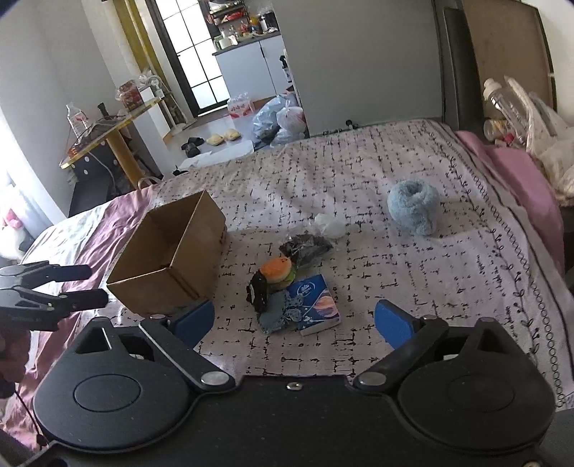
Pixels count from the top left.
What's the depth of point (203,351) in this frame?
34.9 cm.
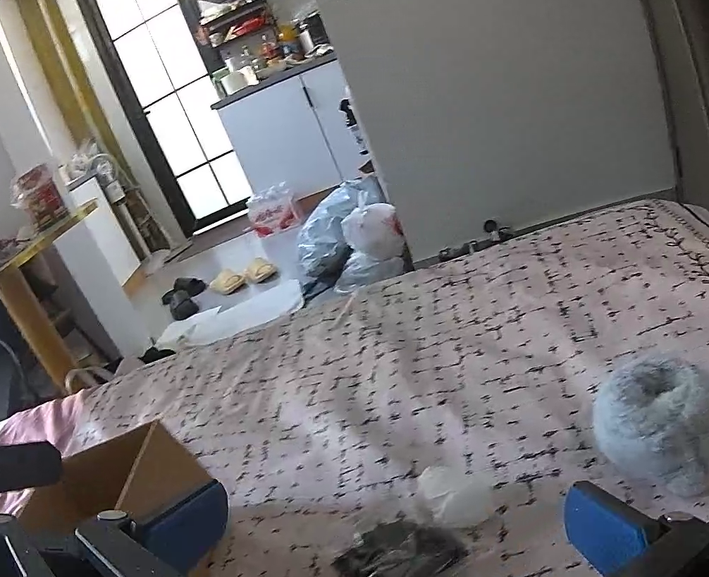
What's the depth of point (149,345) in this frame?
207.8 cm.
